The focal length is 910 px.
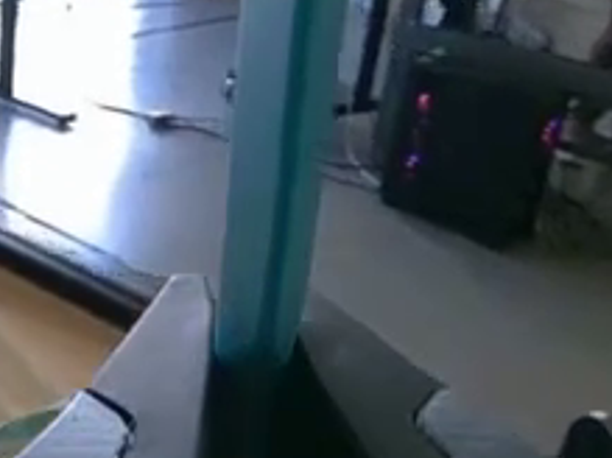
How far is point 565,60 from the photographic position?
2965mm

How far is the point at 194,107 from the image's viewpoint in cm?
364.0

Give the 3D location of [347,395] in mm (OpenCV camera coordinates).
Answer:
(3, 13, 76)

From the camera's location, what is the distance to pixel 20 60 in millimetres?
3855

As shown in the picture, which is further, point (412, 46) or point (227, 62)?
point (227, 62)

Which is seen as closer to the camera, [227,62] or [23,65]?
[23,65]

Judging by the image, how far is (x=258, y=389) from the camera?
0.087 m

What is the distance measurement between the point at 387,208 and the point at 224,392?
3.051 meters

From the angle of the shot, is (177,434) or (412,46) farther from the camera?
(412,46)

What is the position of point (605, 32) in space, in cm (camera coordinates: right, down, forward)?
(97.9, -66.6, 318.3)

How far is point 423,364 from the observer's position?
90.39 inches

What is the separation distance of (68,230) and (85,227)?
2.19 inches

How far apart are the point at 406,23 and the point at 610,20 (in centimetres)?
66.6

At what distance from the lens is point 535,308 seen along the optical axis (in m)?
2.664

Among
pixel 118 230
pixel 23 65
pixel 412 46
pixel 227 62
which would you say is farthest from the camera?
pixel 227 62

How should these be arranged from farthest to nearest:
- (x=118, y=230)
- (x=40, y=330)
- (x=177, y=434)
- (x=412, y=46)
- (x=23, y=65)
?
1. (x=23, y=65)
2. (x=412, y=46)
3. (x=118, y=230)
4. (x=40, y=330)
5. (x=177, y=434)

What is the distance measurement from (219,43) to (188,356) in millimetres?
4650

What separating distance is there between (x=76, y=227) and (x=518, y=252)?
1367 mm

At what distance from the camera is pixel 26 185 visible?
2782 millimetres

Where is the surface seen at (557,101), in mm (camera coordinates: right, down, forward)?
(734, -388, 2847)

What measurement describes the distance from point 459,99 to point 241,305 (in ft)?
9.662

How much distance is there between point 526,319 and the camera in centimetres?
258.6

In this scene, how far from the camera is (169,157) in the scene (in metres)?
3.198
